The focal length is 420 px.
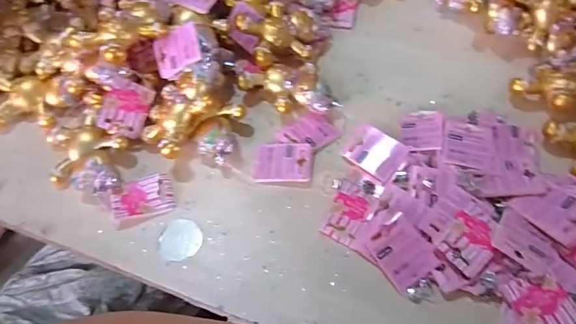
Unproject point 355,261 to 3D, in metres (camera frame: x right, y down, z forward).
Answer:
(0.064, 0.094, 0.402)

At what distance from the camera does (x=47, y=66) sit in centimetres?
50.9

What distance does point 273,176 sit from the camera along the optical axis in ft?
1.498

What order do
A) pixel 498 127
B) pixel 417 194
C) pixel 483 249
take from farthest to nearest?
pixel 498 127 → pixel 417 194 → pixel 483 249

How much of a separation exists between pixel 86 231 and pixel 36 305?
0.217 m

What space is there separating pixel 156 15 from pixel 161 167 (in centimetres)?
18.0

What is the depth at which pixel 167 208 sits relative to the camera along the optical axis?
448 millimetres

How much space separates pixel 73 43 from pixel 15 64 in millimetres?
124

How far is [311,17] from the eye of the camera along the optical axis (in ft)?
1.752

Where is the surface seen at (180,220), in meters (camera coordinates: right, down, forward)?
(-0.112, 0.061, 0.441)

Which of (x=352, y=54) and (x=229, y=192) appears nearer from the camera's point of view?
(x=229, y=192)

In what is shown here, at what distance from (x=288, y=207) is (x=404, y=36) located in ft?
0.982

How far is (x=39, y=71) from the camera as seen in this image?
50.7 centimetres

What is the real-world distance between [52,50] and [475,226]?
523 millimetres

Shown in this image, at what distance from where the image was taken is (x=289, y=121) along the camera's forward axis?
0.500 m

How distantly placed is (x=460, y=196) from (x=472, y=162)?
4.1cm

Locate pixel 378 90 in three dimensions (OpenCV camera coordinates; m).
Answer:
(0.113, -0.090, 0.528)

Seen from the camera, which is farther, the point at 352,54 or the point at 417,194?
the point at 352,54

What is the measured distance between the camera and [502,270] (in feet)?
1.253

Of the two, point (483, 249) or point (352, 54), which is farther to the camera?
point (352, 54)

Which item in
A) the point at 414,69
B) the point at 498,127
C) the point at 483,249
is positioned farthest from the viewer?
the point at 414,69

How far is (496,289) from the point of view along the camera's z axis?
1.243 ft

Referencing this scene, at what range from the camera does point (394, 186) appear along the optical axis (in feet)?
1.429
